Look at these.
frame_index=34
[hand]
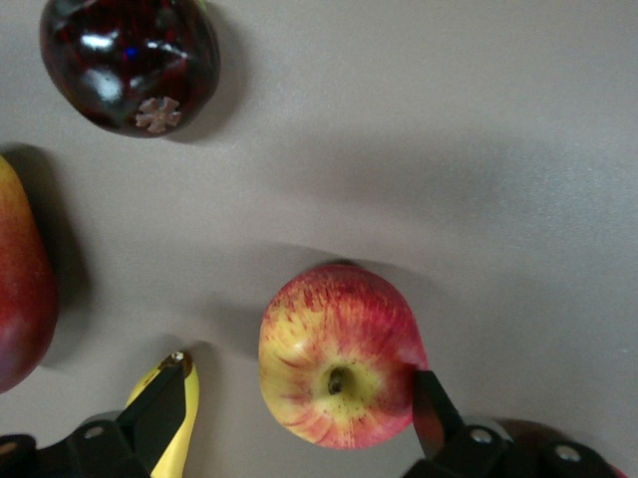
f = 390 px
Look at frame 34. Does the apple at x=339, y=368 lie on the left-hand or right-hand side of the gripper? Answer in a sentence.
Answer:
Relative to the gripper, the apple at x=339, y=368 is on the right.
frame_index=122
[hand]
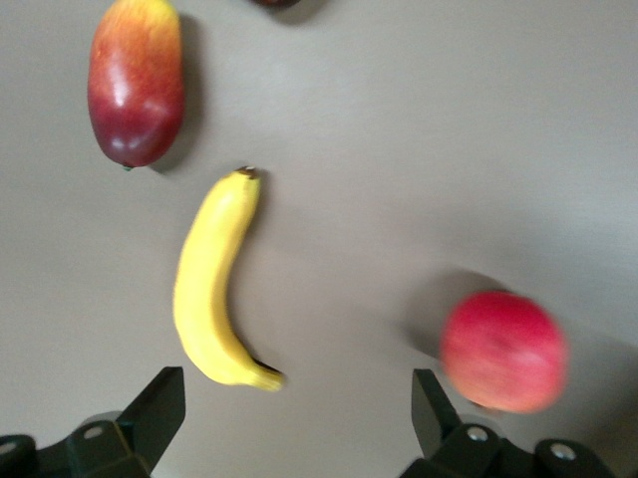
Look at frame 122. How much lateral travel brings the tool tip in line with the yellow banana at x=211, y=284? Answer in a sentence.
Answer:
I need to move sideways to line up with the yellow banana at x=211, y=284, and the move is 7.7 cm left.
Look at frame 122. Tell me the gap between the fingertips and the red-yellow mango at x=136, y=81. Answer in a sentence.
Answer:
The gap from the gripper tips to the red-yellow mango at x=136, y=81 is around 23.0 cm.
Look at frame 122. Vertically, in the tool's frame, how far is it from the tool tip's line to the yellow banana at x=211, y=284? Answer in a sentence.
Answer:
Seen from the wrist camera, the yellow banana at x=211, y=284 sits off the gripper axis vertically, at 1.7 cm up.
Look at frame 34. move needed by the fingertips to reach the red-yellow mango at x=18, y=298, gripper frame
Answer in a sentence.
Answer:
Relative to the gripper's fingertips, the red-yellow mango at x=18, y=298 is positioned 12.2 cm left, 3.8 cm up and 0.6 cm forward.
